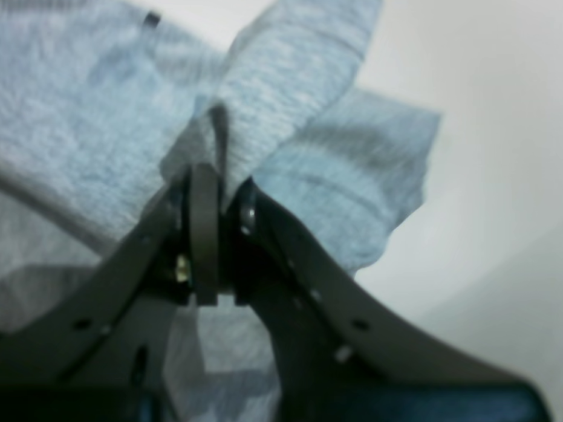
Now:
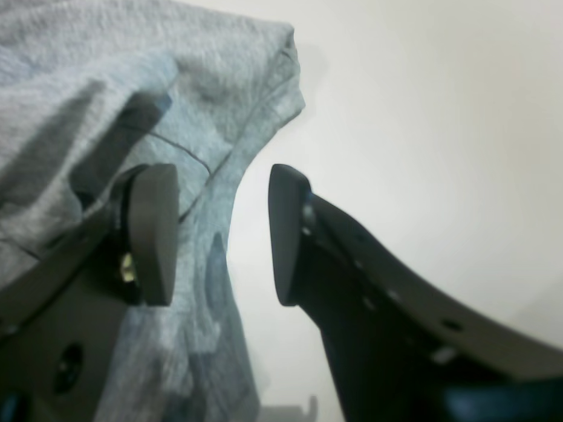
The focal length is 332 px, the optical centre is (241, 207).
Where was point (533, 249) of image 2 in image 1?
[482, 238]
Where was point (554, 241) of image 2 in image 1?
[500, 232]
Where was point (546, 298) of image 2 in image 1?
[485, 283]
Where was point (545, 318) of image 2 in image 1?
[481, 300]
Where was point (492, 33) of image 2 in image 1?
[483, 23]
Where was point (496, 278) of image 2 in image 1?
[446, 261]
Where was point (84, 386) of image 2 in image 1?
on the gripper
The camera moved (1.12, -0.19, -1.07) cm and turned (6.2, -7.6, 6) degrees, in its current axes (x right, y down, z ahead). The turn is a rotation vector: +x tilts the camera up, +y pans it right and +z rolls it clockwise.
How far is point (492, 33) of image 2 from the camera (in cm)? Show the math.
In image 1: (483, 23)
Lens distortion: small
Without the rotation = (483, 23) rotated by (-6.2, 7.6, -6) degrees = (519, 24)
Parallax in x = 519 − 492 = 27 px
Pixels from centre = 519 − 241 = 278 px
Depth = (focal length × move right − pixels from centre × move ahead) / parallax = (332 × 1.12 − 278 × (-1.07)) / 27 = (371.84 − (-297.46)) / 27 = 669.3 / 27 = 24.8 cm
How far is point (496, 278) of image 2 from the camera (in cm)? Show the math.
In image 1: (446, 261)
Lens distortion: small
Without the rotation = (446, 261) rotated by (-6.2, 7.6, -6) degrees = (526, 279)
Parallax in x = 526 − 496 = 30 px
Pixels from centre = 526 − 241 = 285 px
Depth = (focal length × move right − pixels from centre × move ahead) / parallax = (332 × 1.12 − 285 × (-1.07)) / 30 = (371.84 − (-304.95)) / 30 = 676.79 / 30 = 22.6 cm
